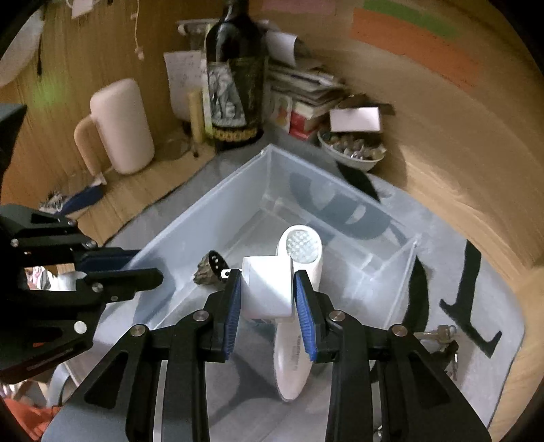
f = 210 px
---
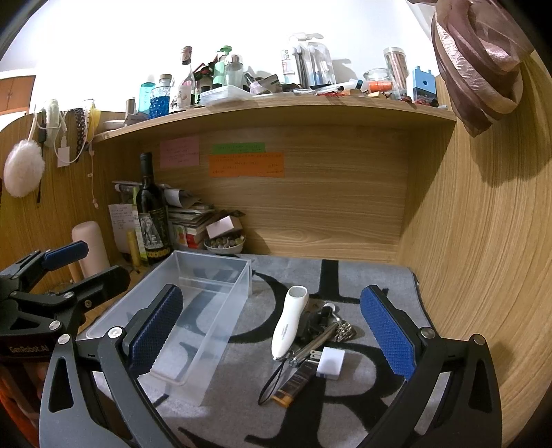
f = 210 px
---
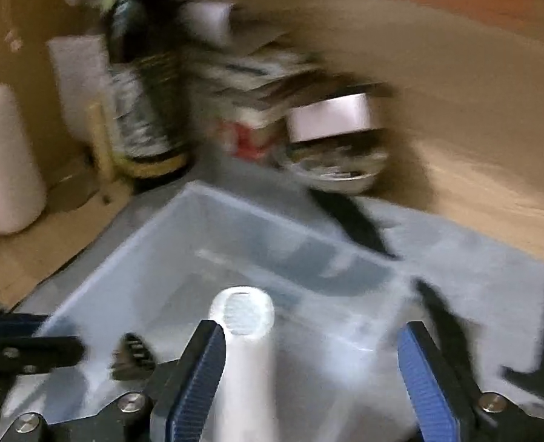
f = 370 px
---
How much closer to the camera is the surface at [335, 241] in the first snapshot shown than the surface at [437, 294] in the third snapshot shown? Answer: 2.7 inches.
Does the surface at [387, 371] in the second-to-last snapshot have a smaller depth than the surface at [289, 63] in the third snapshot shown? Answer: Yes.
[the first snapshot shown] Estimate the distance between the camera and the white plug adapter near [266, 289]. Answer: Around 4.3 inches.
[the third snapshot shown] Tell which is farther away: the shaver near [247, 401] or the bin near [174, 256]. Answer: The bin.
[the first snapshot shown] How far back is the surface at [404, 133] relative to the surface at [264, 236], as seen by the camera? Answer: Around 1.5 inches.
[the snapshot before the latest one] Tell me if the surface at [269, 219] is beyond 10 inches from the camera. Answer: Yes.
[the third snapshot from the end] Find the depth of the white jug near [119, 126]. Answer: Around 8.8 inches.
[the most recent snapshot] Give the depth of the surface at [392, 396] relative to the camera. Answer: Around 8.8 inches.
